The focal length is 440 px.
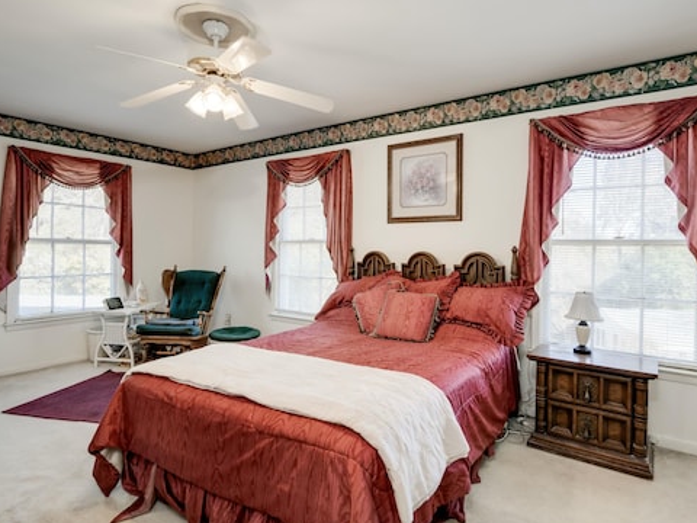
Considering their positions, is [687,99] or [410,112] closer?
[687,99]

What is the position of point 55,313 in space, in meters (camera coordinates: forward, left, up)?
(4.76, 3.08, -0.54)

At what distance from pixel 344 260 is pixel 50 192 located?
3.19m

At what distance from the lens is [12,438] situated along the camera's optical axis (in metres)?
3.08

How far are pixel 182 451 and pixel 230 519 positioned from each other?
397 mm

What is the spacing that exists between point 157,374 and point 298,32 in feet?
6.68

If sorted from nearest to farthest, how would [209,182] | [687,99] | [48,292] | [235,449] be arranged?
[235,449] < [687,99] < [48,292] < [209,182]

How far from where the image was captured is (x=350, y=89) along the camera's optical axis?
3409 mm

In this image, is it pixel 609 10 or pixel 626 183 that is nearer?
pixel 609 10

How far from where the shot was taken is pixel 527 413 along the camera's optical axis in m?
3.32

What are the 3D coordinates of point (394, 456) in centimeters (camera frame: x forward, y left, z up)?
(165, -17, -73)

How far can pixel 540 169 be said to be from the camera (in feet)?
10.5

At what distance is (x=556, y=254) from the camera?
3.26 metres

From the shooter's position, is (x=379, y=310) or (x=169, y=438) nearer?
(x=169, y=438)

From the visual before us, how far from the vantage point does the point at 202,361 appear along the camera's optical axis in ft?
8.00

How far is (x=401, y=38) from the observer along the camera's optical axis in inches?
101

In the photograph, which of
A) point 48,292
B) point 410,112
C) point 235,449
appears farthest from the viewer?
point 48,292

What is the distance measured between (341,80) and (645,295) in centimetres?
263

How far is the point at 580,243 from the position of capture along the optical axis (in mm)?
3161

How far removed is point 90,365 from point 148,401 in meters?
3.13

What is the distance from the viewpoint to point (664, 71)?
2762 millimetres

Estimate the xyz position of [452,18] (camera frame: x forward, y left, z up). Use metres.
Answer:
(2.33, -0.57, 1.33)

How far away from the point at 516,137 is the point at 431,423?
2.40 m
